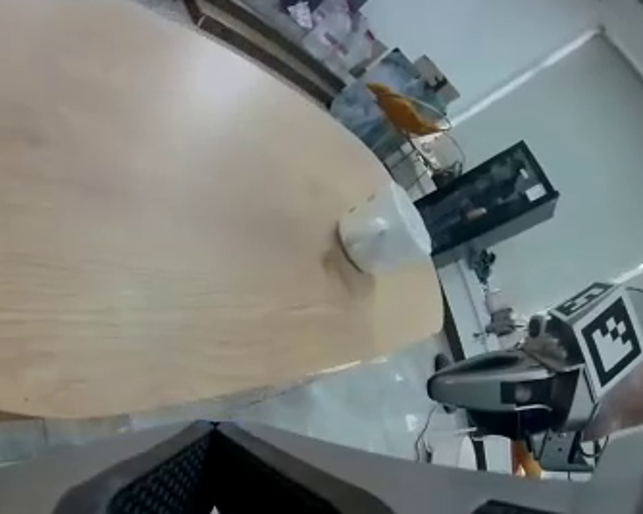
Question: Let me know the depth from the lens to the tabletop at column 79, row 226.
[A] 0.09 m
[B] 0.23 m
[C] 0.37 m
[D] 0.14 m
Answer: D

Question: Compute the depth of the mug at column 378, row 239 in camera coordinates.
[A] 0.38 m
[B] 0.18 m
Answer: A

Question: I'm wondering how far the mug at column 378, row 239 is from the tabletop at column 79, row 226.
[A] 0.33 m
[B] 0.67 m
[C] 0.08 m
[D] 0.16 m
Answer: A

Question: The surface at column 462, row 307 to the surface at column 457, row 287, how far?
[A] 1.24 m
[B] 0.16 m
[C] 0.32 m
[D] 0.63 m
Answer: B

